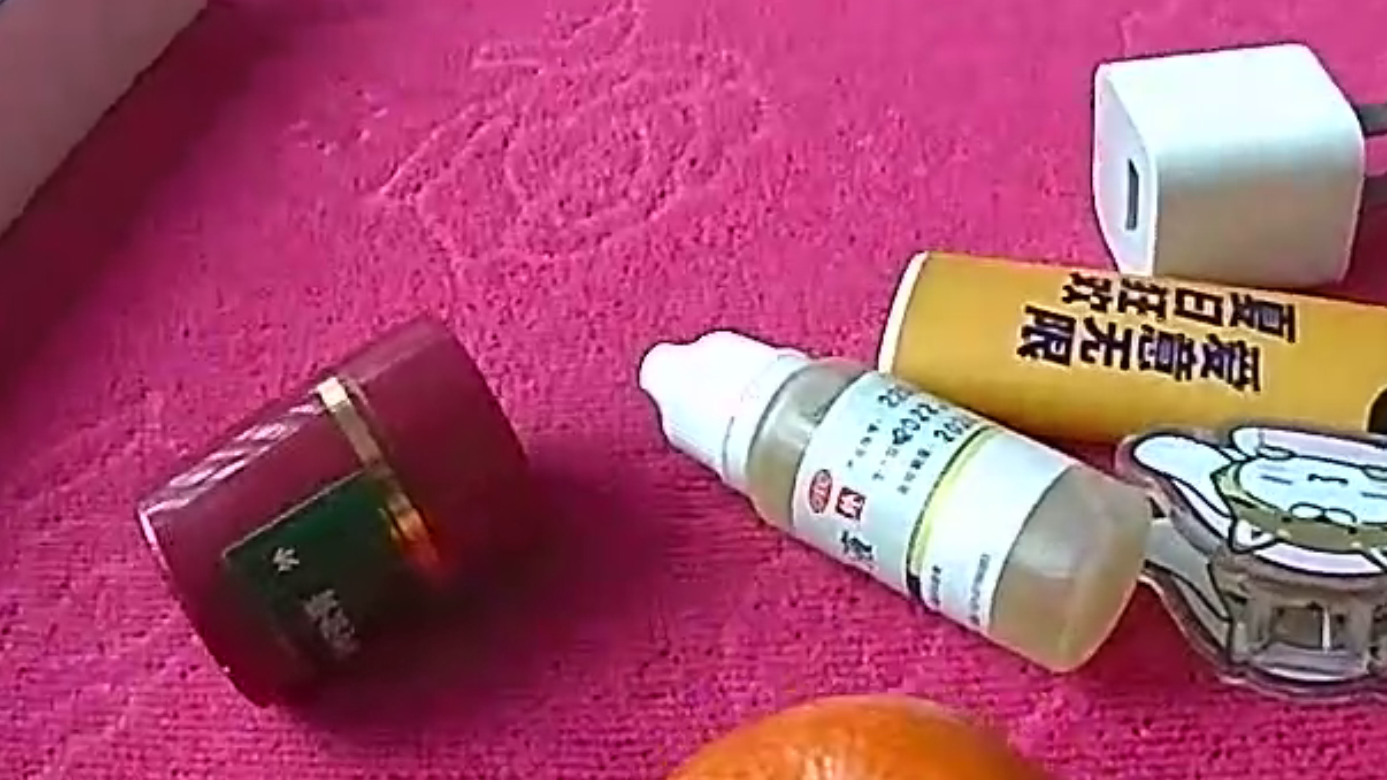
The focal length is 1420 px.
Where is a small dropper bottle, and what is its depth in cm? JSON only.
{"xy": [1029, 546], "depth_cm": 13.5}
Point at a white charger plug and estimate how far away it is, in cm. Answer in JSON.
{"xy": [1220, 162], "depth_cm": 16.1}
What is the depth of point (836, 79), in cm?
21.9
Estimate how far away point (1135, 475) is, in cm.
14.5
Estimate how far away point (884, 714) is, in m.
0.11
